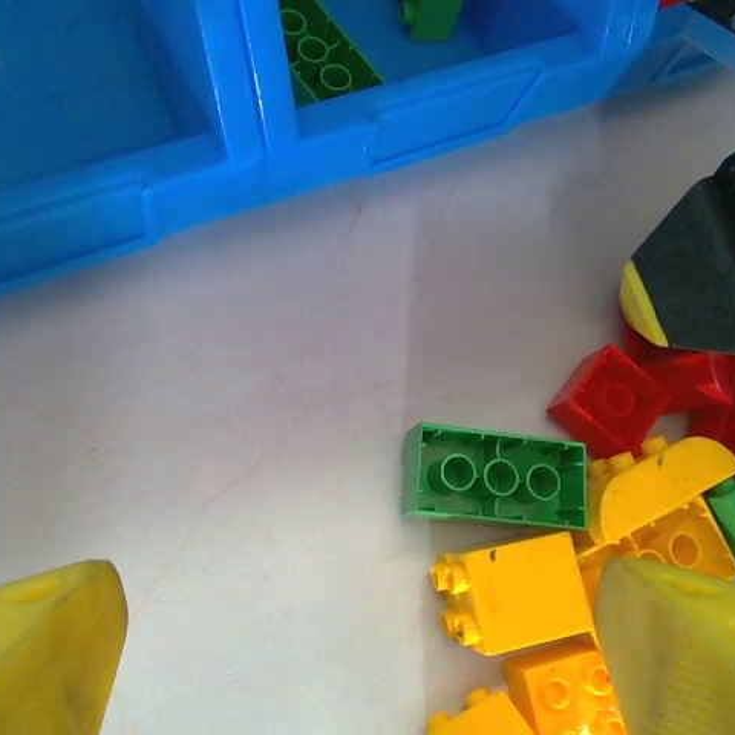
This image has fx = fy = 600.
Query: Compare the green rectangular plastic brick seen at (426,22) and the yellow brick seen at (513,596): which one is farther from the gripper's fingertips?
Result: The green rectangular plastic brick
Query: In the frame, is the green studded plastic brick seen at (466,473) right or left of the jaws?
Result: Right
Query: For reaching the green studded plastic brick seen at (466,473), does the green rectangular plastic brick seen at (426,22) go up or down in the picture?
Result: Down
